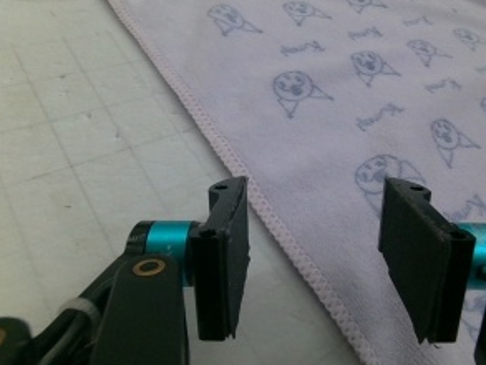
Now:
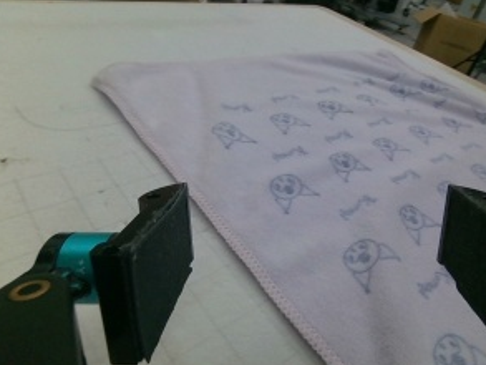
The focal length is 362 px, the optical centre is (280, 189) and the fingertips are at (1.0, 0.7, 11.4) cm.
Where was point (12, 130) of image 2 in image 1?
out of view
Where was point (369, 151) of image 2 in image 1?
[400, 53]
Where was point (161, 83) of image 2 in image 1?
out of view
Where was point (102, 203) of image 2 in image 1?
[61, 90]
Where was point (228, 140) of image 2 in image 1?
[226, 26]
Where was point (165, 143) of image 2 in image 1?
[148, 24]
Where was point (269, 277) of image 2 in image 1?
[259, 191]
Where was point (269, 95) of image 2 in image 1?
out of view
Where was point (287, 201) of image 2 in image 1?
[293, 103]
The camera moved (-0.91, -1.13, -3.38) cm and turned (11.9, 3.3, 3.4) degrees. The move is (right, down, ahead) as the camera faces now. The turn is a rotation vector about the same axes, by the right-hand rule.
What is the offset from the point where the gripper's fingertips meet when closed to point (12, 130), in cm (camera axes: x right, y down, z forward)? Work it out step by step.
Same point in image 1: out of view, so can't triangulate
Depth by eye ≈ 20.0 cm
Right of the camera ≈ -15.0 cm
Down from the camera ≈ -3.3 cm
From the fingertips = (right, down, depth) - fingertips = (-15.0, -3.3, 20.0) - (1.0, 0.7, 11.4) = (-16.0, -4.0, 8.6) cm
Is that point where the fingertips would close? no
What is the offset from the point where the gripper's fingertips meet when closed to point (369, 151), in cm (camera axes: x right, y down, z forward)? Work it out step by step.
Same point in image 1: (400, 53)
Lens distortion: small
With the camera's turn undone = (400, 53) rotated by (-11.9, -3.3, -3.4) degrees = (366, 129)
Shift in y = 129 - 151 = -22 px
Pixels from centre = 129 - 189 = -60 px
Depth = (focal length * move down - pixels from centre * move ahead) / shift = (362 * (-1.13) - (-60) * (-3.38)) / (-22) = (-409.06 - 202.8) / (-22) = -611.86 / (-22) = 27.8 cm
Right of the camera = (x - centre x) * depth / focal length = (369 - 280) * 27.8 / 362 = 6.8 cm
Down from the camera = (y - centre y) * depth / focal length = (151 - 189) * 27.8 / 362 = -2.9 cm
From the fingertips = (right, down, depth) - fingertips = (6.8, -2.9, 27.8) - (1.0, 0.7, 11.4) = (5.8, -3.6, 16.4) cm
Is that point where the fingertips would close? no
